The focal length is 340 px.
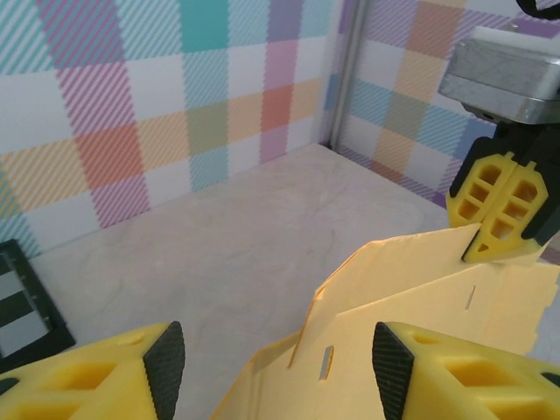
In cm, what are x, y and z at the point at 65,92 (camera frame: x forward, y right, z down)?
(42.9, -26.5, -15.0)

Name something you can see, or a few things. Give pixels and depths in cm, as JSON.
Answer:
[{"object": "slotted panel", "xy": [420, 302], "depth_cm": 19.7}]

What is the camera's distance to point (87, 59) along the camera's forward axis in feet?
1.41

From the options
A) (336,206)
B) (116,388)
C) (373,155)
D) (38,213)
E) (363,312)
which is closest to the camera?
(116,388)

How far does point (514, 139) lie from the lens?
0.584ft

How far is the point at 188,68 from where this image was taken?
534 millimetres

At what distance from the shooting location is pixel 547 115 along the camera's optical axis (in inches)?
5.06

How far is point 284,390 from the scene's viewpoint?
0.478 ft

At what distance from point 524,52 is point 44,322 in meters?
0.47

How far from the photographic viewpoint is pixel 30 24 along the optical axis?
1.228 feet

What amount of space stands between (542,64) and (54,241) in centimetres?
58.8

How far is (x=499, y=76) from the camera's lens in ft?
0.43

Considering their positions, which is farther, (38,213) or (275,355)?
(38,213)

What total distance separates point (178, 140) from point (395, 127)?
49.8 centimetres

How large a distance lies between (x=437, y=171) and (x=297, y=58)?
393 mm

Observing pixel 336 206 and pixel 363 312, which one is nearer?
pixel 363 312

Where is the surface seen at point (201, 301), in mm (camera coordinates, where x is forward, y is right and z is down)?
(470, -100, 124)

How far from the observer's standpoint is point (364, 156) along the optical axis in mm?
888
